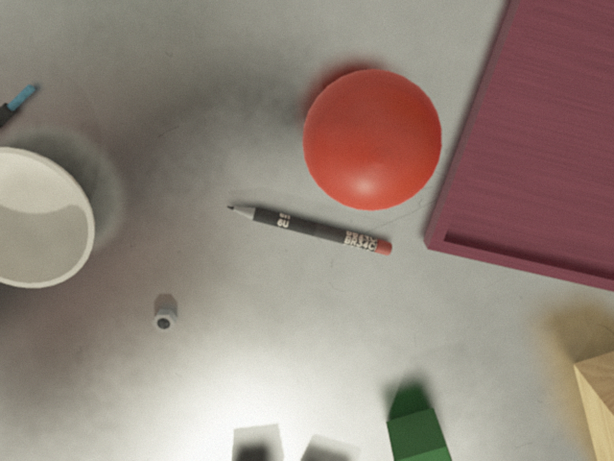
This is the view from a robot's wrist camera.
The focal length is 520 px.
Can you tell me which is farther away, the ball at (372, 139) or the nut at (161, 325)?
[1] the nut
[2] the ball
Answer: [1]
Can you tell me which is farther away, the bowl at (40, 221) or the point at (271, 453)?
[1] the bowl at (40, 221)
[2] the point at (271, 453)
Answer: [2]
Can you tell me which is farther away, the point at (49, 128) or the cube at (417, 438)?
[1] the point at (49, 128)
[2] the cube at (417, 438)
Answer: [2]
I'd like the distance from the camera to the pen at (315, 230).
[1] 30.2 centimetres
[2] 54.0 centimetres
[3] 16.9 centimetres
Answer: [1]
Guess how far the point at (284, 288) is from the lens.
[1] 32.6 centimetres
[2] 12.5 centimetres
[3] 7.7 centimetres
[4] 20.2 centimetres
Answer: [1]
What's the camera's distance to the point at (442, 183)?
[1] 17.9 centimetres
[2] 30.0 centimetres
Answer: [2]
